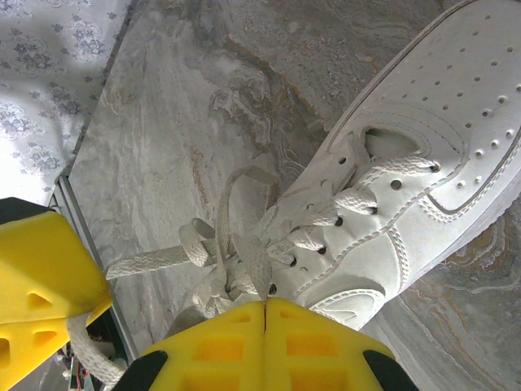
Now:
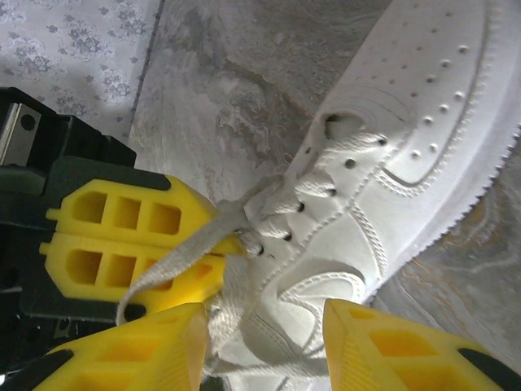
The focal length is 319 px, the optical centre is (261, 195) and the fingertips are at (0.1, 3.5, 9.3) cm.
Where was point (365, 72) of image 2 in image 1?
[414, 92]
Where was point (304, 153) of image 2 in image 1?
[338, 163]
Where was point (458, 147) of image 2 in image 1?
[497, 181]
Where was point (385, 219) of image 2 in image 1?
[418, 242]
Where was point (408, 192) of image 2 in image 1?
[444, 219]
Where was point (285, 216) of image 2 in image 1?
[321, 228]
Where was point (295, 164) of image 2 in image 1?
[321, 170]
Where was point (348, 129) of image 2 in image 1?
[394, 148]
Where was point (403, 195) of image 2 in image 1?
[439, 220]
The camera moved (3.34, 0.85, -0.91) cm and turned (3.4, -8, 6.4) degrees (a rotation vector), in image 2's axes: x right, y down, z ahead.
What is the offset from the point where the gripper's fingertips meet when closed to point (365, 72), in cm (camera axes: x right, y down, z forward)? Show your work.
Same point in image 1: (414, 92)
Lens distortion: small
Corrected for the turn = (414, 92) rotated by (-3.4, 8, -6.4) degrees = (457, 86)
Disparity in x = 457 − 365 = 92 px
Pixels from centre = 457 − 261 = 196 px
Depth = (focal length × move right − pixels from centre × move ahead) ÷ disparity = (319 × 3.34 − 196 × (-0.91)) ÷ 92 = (1065.46 − (-178.36)) ÷ 92 = 1243.82 ÷ 92 = 13.5 cm
Right of the camera = (x − centre x) × depth ÷ focal length = (365 − 261) × 13.5 ÷ 319 = 4.4 cm
Down from the camera = (y − centre y) × depth ÷ focal length = (72 − 195) × 13.5 ÷ 319 = -5.2 cm
From the fingertips = (right, down, depth) − fingertips = (4.4, -5.2, 13.5) − (0.1, 3.5, 9.3) = (4.3, -8.7, 4.2) cm
Between the fingers? no
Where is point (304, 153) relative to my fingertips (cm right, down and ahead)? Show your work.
Same point in image 1: (338, 163)
Lens distortion: small
Corrected for the turn = (338, 163) rotated by (-3.4, 8, -6.4) degrees = (383, 170)
Disparity in x = 383 − 304 = 79 px
Pixels from centre = 383 − 261 = 122 px
Depth = (focal length × move right − pixels from centre × move ahead) ÷ disparity = (319 × 3.34 − 122 × (-0.91)) ÷ 79 = (1065.46 − (-111.02)) ÷ 79 = 1176.48 ÷ 79 = 14.9 cm
Right of the camera = (x − centre x) × depth ÷ focal length = (304 − 261) × 14.9 ÷ 319 = 2.0 cm
Down from the camera = (y − centre y) × depth ÷ focal length = (153 − 195) × 14.9 ÷ 319 = -2.0 cm
From the fingertips = (right, down, depth) − fingertips = (2.0, -2.0, 14.9) − (0.1, 3.5, 9.3) = (1.9, -5.5, 5.6) cm
Between the fingers? no
